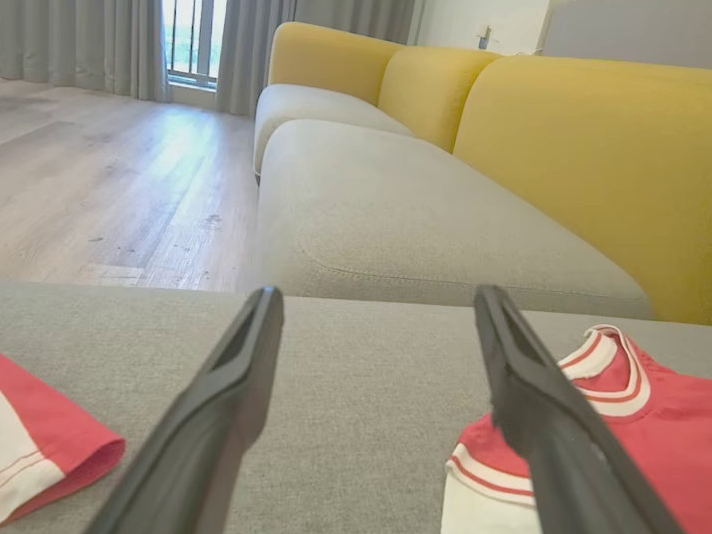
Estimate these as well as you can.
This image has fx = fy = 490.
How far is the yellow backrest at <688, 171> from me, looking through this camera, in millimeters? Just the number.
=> 729
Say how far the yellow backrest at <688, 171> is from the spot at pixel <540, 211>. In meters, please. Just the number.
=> 0.304
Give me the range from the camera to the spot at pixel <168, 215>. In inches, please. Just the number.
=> 60.0
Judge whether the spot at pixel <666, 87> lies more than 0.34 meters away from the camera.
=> Yes
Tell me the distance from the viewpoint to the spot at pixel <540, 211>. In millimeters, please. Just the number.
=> 1001
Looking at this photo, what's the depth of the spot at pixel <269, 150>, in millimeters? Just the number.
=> 1308
